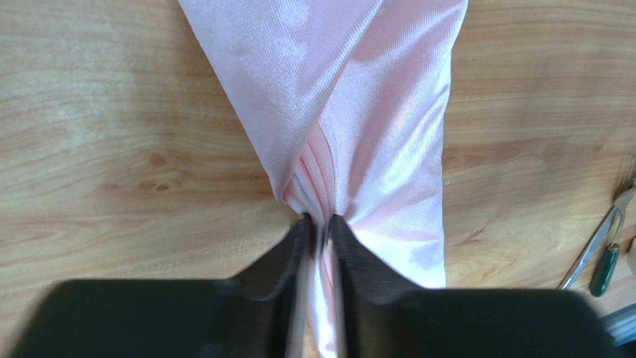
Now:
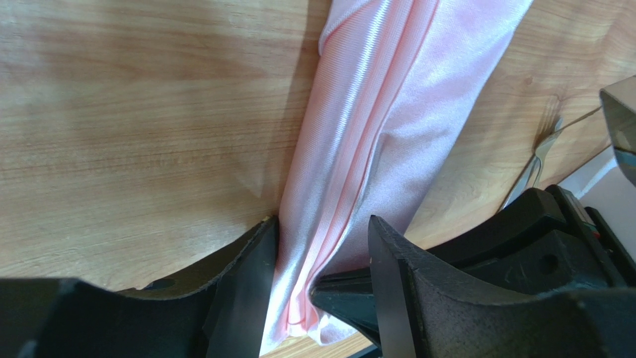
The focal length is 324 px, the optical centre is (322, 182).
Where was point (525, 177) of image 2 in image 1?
[606, 226]
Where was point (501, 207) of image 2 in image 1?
[581, 254]
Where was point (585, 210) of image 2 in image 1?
moved
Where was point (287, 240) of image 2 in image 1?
hidden
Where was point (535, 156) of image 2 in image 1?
[615, 207]
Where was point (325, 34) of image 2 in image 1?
moved
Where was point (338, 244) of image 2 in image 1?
hidden
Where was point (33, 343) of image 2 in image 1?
on the gripper
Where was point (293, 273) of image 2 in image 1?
hidden
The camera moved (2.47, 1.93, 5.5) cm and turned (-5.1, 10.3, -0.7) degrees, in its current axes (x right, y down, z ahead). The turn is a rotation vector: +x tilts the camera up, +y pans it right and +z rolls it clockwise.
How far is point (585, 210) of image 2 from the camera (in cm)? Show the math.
Match in image 1: it moved, so can't triangulate
Depth ≈ 13.6 cm
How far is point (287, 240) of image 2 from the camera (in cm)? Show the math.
Match in image 1: hidden, so can't triangulate
Depth ≈ 15.2 cm
